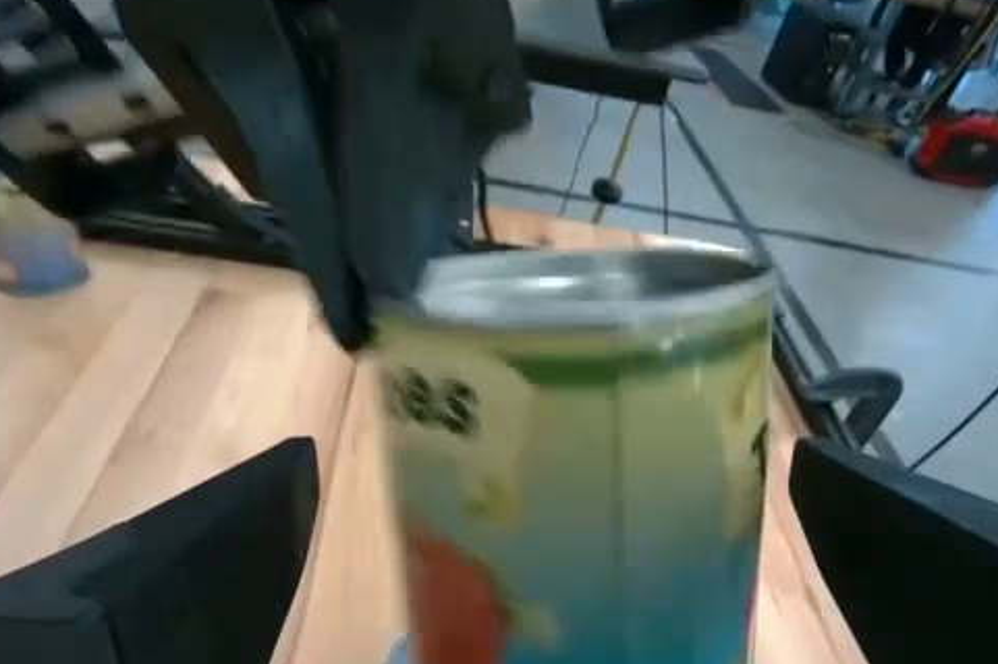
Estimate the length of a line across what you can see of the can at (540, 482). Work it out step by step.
Real size ≈ 5.8 cm
Edges: (391, 482), (762, 482)
Apparent size = 762 - 391 = 371 px
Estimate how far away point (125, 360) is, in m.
0.48
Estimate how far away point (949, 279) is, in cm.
300.3
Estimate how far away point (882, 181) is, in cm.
383.6
